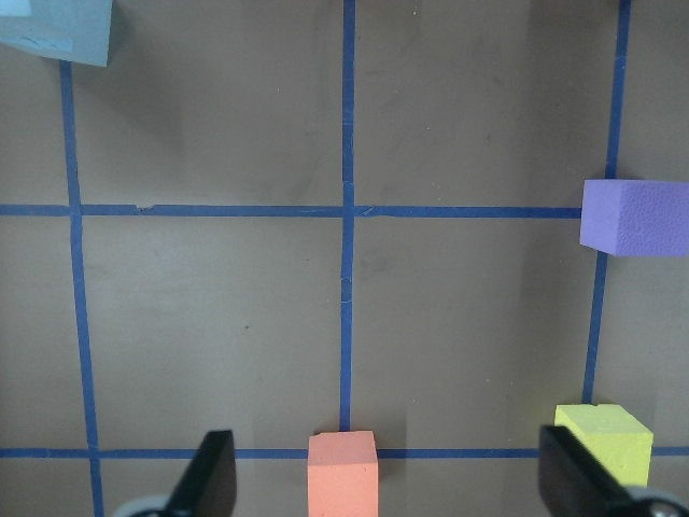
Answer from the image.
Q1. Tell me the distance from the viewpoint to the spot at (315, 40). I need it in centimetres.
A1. 42.2 centimetres.

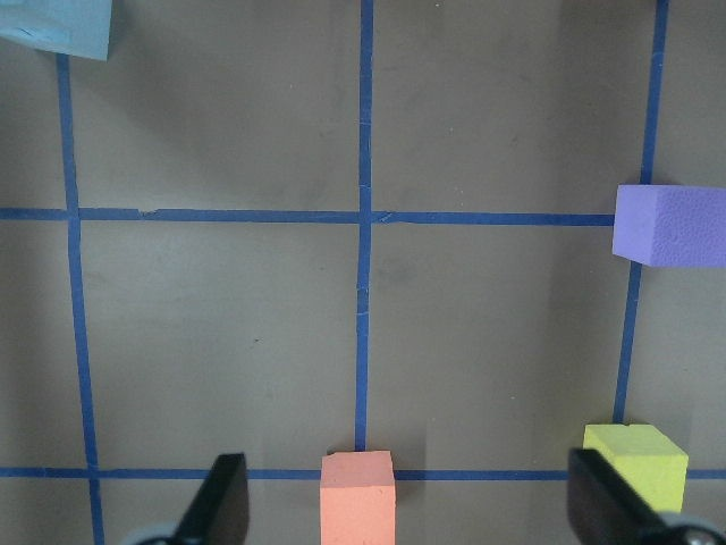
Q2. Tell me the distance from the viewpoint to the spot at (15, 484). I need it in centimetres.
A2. 47.5 centimetres.

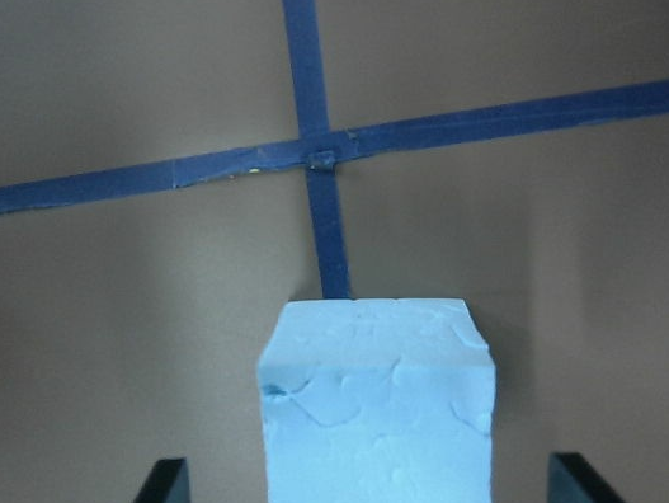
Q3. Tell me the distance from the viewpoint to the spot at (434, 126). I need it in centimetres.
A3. 19.0 centimetres.

